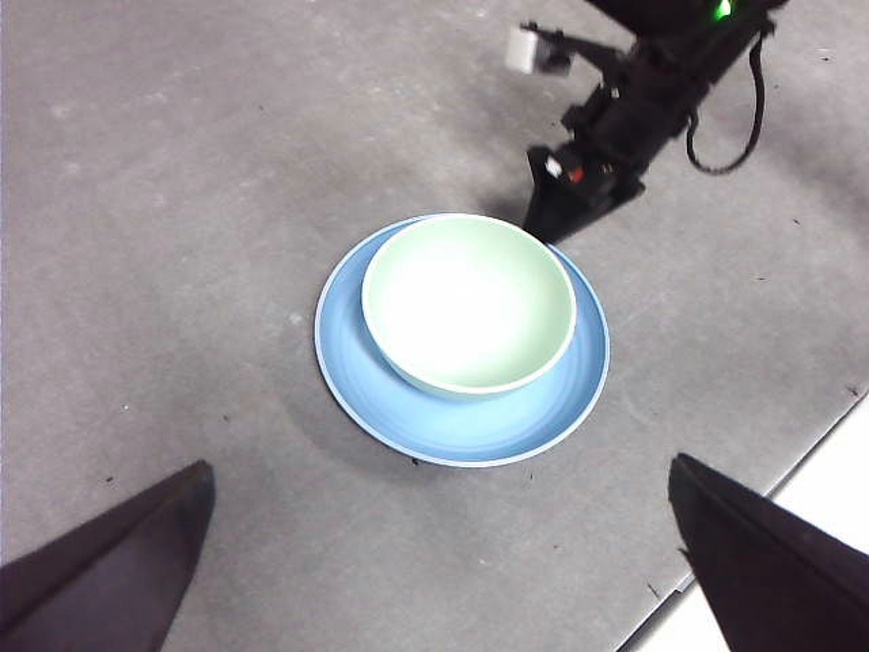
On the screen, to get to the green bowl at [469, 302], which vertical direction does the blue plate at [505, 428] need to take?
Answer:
Up.
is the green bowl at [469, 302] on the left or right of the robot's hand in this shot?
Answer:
Right.
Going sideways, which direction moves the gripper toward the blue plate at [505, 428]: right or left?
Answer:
Right.
